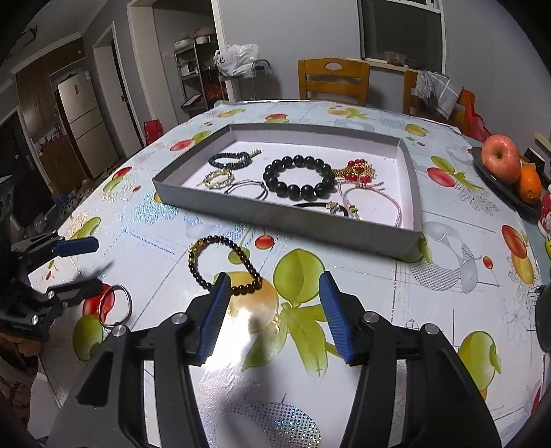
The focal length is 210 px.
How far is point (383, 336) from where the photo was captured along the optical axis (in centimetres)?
6.3

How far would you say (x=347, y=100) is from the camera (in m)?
0.993

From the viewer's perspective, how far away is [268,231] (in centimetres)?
20.1

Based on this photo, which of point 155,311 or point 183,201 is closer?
point 155,311

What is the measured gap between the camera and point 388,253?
15.9 centimetres

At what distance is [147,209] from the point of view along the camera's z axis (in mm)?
254

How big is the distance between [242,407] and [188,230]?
176 millimetres

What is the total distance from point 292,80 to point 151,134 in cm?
168.3

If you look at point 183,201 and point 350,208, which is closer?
point 350,208

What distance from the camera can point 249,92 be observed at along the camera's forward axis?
131.3 centimetres

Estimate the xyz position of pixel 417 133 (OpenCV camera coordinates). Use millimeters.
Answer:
(325, -209, 364)

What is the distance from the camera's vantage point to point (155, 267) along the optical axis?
0.182 metres

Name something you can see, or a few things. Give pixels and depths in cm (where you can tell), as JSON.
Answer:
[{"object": "dark beaded bracelet", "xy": [224, 264]}, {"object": "grey tray", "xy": [286, 215], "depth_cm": 17.5}]

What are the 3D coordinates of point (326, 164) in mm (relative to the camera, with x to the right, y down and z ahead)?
(65, -75, 245)

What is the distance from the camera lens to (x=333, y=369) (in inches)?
4.25

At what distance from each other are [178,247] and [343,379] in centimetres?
18.4

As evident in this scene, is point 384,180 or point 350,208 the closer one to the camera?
point 350,208

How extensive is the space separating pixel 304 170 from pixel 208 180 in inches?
5.01
